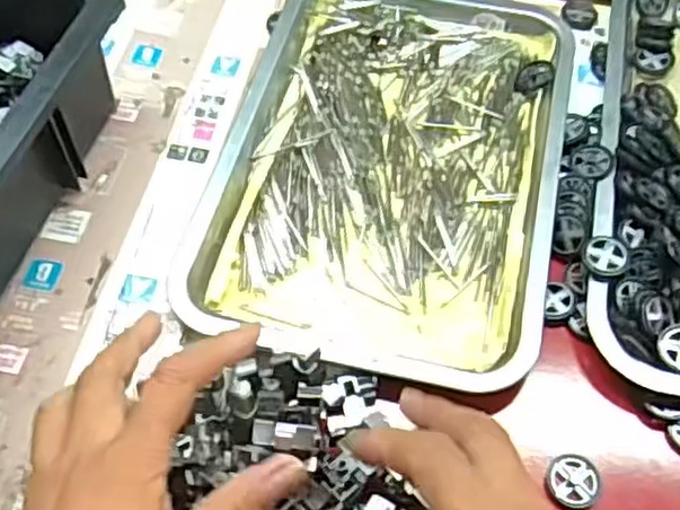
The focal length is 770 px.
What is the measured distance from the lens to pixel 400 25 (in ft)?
1.857

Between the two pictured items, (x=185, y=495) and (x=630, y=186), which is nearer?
(x=185, y=495)

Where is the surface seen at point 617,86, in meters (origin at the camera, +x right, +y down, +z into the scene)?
(0.189, -0.115, 0.514)

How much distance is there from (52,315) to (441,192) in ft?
0.813

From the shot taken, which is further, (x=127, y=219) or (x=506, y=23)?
(x=506, y=23)

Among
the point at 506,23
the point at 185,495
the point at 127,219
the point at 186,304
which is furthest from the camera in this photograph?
the point at 506,23

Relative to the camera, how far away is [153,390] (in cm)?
33.0

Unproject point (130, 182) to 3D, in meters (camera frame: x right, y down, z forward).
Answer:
(-0.137, -0.048, 0.510)

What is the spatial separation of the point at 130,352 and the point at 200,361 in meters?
0.052

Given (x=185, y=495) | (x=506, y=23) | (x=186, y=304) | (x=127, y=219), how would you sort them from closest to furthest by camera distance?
(x=185, y=495)
(x=186, y=304)
(x=127, y=219)
(x=506, y=23)

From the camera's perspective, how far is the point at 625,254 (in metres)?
0.438

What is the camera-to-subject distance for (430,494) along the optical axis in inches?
11.64

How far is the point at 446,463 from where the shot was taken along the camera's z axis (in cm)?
29.7

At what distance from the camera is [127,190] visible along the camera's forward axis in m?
0.506

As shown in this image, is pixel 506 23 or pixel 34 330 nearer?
pixel 34 330

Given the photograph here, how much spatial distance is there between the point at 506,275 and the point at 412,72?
0.180 m

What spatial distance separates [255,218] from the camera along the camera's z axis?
0.482m

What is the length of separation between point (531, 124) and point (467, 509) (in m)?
0.311

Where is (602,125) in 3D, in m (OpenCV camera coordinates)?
(0.173, -0.085, 0.498)

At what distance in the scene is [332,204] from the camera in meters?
0.490

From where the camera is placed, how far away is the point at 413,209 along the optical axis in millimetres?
486

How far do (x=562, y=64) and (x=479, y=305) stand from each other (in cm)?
19.4

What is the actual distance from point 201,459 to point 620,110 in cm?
34.8
